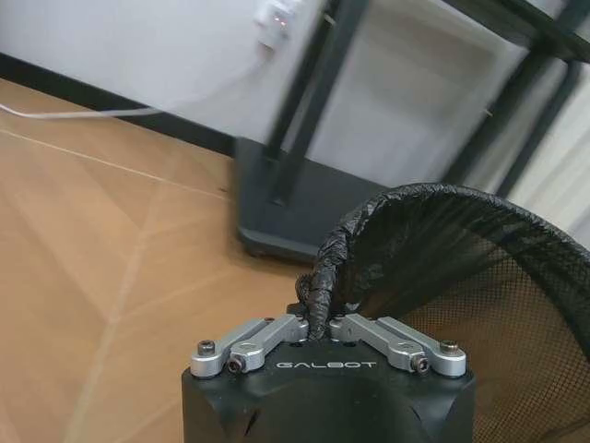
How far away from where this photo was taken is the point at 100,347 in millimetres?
450

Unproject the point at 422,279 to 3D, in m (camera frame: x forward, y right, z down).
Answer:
(0.258, 0.090, 0.037)

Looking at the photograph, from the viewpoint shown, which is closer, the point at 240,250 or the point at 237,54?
the point at 240,250

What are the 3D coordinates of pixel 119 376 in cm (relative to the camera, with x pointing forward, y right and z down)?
(43.2, -21.1, 17.8)

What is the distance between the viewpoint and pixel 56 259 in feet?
1.72

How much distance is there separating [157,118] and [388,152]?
0.65 meters

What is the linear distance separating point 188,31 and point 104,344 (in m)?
0.71

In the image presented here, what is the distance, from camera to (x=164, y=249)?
2.074ft

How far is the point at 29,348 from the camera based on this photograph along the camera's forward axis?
0.41 m

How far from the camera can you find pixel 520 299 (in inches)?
9.75

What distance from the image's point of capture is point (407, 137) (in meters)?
1.06

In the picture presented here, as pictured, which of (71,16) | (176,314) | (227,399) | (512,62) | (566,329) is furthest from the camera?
(512,62)

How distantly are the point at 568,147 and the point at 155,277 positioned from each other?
1.07 meters

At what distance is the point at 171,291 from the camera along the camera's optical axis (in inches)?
22.27

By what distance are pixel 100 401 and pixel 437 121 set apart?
1.02 m

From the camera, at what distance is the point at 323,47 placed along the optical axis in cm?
76.2

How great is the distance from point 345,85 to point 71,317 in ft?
2.64

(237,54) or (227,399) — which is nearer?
(227,399)

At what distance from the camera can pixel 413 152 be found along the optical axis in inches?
42.77

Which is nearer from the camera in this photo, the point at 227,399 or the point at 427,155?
the point at 227,399

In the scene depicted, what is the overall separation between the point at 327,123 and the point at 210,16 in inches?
15.24

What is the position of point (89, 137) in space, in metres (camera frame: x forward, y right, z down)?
(0.813, -0.464, -0.202)

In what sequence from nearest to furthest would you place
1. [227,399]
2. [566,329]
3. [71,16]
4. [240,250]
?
1. [227,399]
2. [566,329]
3. [240,250]
4. [71,16]
